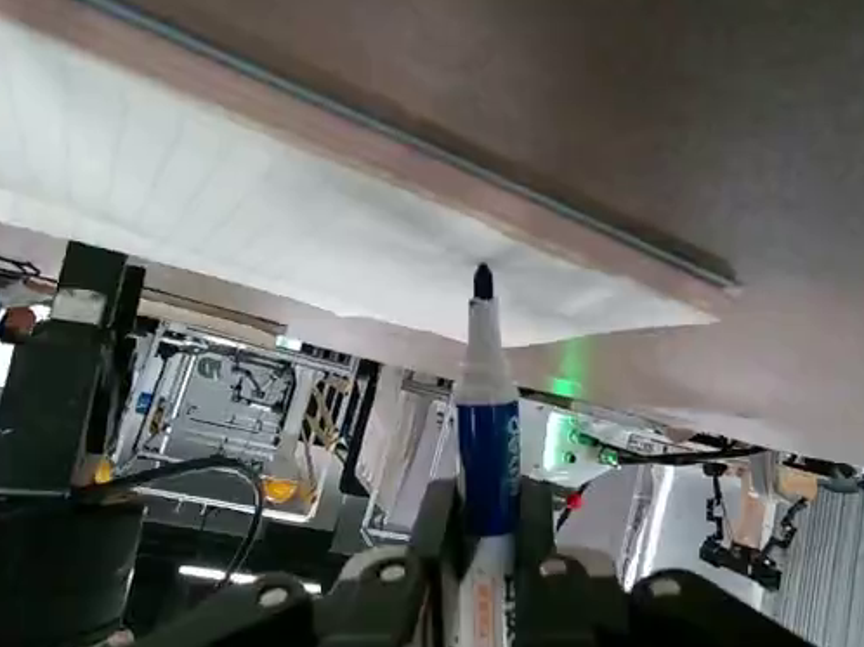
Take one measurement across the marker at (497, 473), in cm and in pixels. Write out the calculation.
Real span ≈ 1.3 cm
Opposite edges: (460, 475), (519, 473)
Span in pixels = √((519 − 460)² + (475 − 473)²) = 59 px
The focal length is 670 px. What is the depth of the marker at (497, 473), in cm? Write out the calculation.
Distance = focal length × real span / span in pixels = 670 × 1.3 / 59 = 14.8 cm
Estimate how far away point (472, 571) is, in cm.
14.2
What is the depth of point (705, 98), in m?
0.079
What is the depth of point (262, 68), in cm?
9.8
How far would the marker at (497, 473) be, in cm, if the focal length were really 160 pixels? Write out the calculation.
Distance = focal length × real span / span in pixels = 160 × 1.3 / 59 = 3.5 cm
